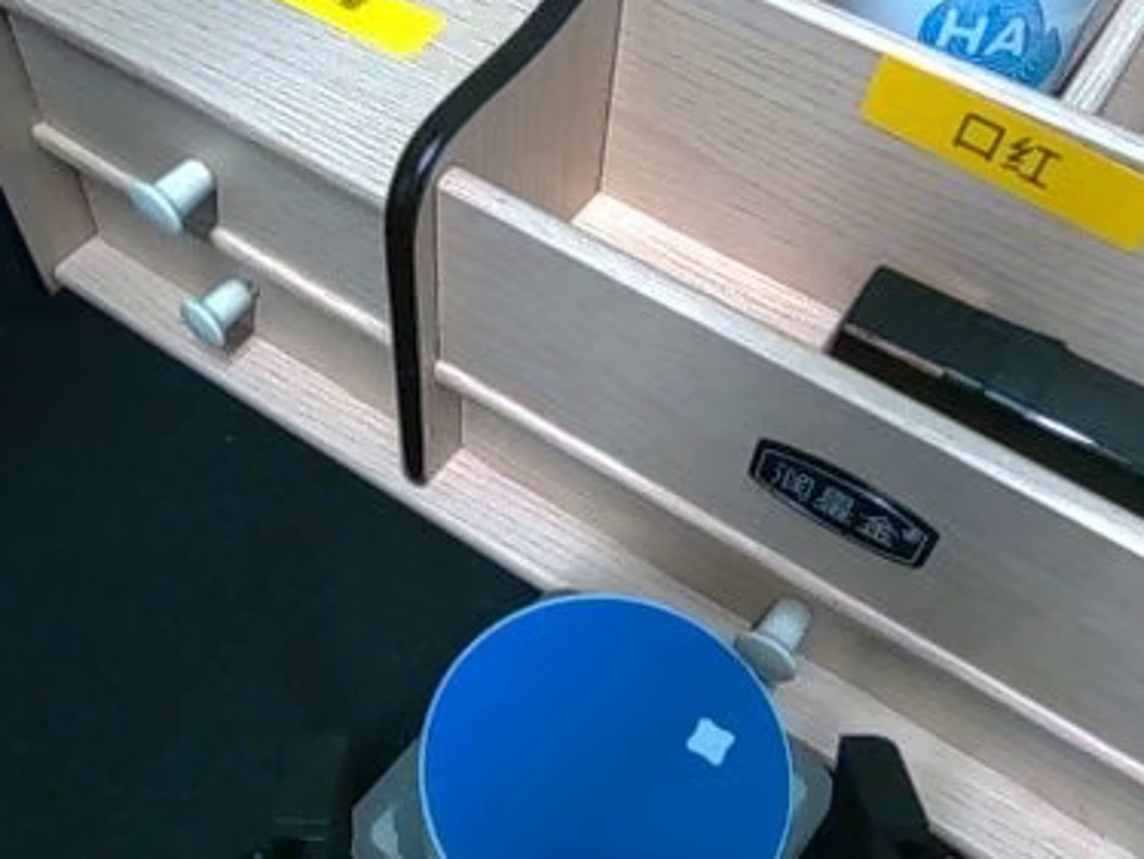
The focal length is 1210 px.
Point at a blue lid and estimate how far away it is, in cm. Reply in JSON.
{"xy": [610, 808], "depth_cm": 16.6}
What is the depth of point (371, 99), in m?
0.214
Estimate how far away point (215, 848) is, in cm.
21.5
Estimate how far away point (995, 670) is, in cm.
19.2
